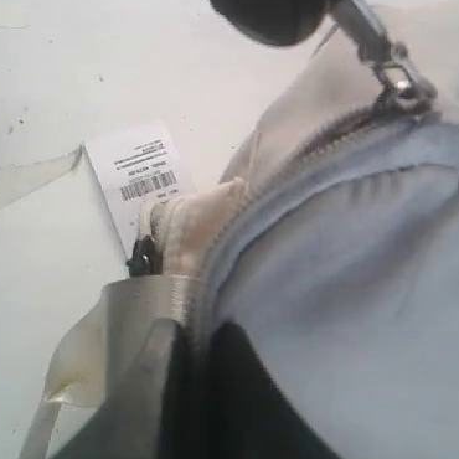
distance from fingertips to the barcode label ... 218 millimetres
